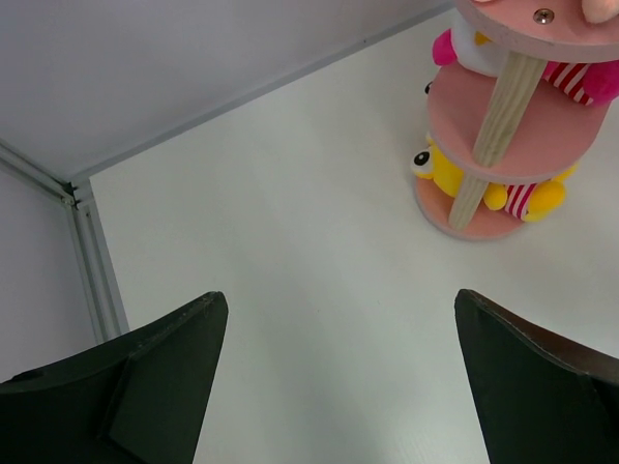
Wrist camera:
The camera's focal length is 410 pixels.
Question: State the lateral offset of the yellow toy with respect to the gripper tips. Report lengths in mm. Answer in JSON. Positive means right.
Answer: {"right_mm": 235}

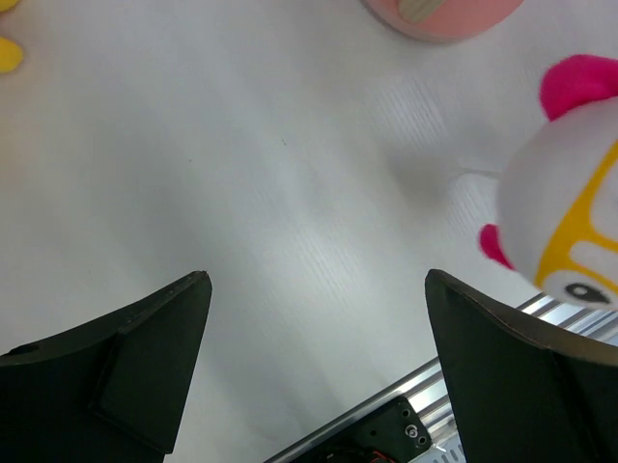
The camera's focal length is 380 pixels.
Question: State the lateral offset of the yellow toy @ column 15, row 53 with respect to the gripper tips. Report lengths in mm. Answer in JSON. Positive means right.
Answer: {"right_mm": -233}

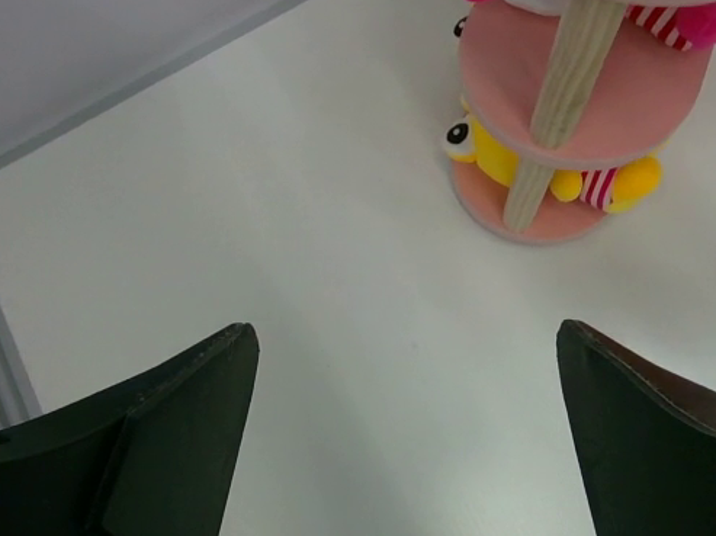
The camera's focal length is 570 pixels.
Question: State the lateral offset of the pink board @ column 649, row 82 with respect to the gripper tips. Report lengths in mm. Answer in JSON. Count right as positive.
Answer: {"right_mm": 172}

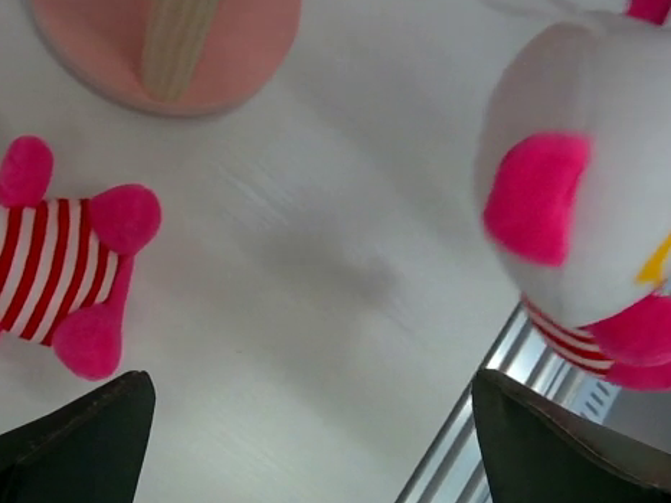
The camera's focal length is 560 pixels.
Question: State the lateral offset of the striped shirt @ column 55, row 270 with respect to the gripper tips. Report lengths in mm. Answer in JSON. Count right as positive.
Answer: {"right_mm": -134}

